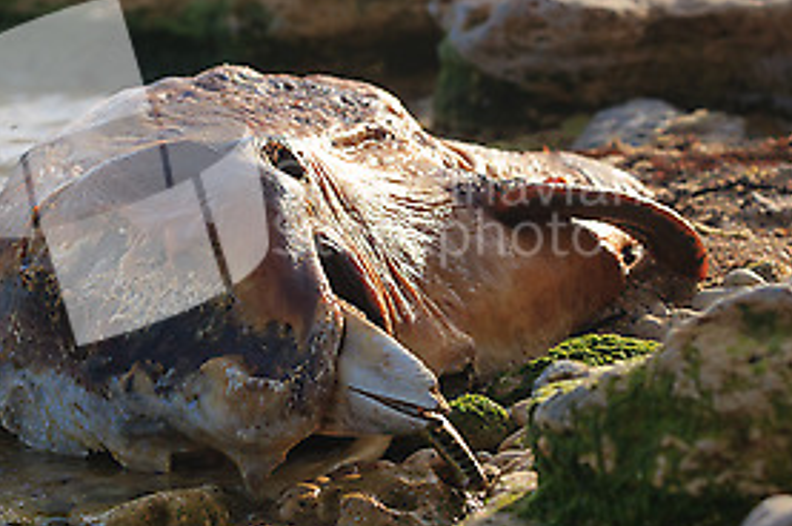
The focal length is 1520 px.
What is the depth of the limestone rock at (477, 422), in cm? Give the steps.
Edges: (457, 396), (499, 445)
Actual size ≈ 15.3 cm
Apparent size = √((499 - 457)² + (445 - 396)²) = 65 px
Depth = focal length · actual size / apparent size = 1520 · 15.3 / 65 = 357.8 cm
